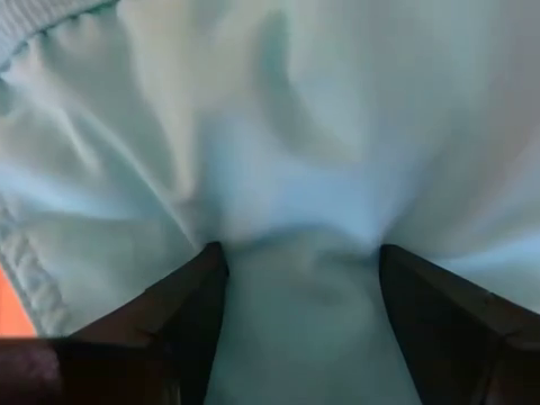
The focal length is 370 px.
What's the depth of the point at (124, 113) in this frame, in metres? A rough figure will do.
0.13
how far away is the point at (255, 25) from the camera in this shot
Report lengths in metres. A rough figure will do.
0.12
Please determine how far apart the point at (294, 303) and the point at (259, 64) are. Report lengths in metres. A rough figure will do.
0.07
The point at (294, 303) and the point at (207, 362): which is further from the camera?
point at (294, 303)
